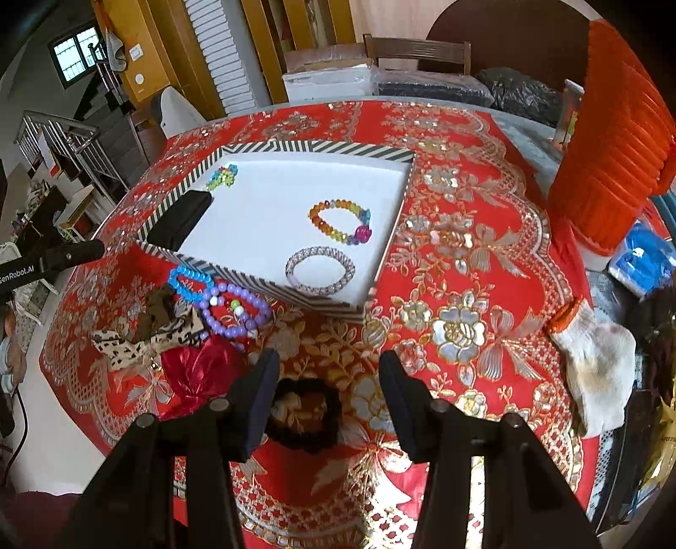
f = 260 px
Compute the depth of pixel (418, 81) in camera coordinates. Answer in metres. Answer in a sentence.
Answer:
Pixel (418, 81) is at a depth of 0.503 m.
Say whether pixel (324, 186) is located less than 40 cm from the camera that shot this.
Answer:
Yes
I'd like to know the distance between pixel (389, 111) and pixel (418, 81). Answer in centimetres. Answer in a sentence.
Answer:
A straight line from pixel (389, 111) to pixel (418, 81) would be 23.1 cm long.
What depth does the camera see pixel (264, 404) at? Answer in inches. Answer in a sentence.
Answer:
The z-distance from the camera to pixel (264, 404) is 3.6 in.
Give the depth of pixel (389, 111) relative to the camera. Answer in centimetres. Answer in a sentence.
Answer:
The camera is separated from pixel (389, 111) by 44.5 cm.
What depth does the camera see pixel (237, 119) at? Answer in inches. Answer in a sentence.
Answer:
The camera sees pixel (237, 119) at a depth of 21.5 in.
